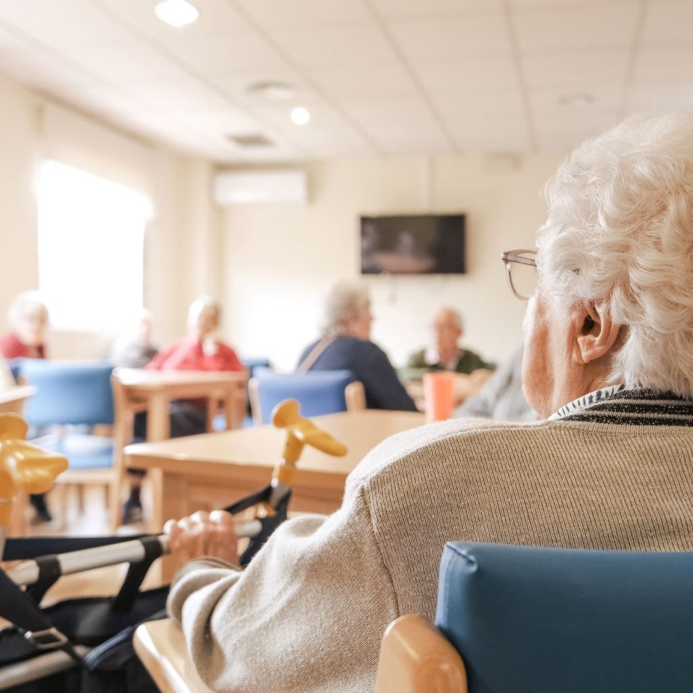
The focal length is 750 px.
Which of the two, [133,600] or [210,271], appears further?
[210,271]

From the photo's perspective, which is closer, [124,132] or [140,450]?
[140,450]

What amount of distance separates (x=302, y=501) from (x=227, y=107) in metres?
4.27

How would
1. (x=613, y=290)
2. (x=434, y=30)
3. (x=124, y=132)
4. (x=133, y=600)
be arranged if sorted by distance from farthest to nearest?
(x=124, y=132)
(x=434, y=30)
(x=133, y=600)
(x=613, y=290)

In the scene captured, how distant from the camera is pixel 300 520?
744 millimetres

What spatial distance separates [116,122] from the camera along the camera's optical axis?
5.78 m

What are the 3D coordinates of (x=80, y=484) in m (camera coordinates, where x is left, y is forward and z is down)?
(1.21, 3.45, 0.63)

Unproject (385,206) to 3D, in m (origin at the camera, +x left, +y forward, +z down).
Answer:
(-0.35, 6.78, -1.26)

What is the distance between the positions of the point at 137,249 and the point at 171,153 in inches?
37.7

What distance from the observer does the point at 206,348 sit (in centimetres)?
480

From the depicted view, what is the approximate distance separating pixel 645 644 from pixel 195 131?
19.6 ft

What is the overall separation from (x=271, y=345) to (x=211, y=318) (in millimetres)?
2147

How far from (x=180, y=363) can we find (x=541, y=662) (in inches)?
175

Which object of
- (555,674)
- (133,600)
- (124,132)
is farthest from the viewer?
(124,132)

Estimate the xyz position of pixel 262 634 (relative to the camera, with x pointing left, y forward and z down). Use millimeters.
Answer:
(76, 682, 260)

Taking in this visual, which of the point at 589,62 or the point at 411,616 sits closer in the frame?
the point at 411,616

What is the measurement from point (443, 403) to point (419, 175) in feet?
17.2

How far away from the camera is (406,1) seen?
3498mm

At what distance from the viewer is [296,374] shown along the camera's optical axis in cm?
244

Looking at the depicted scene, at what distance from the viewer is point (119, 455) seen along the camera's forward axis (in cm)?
315

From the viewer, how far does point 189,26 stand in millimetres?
3834

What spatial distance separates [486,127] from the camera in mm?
5676

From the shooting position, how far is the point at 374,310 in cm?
679
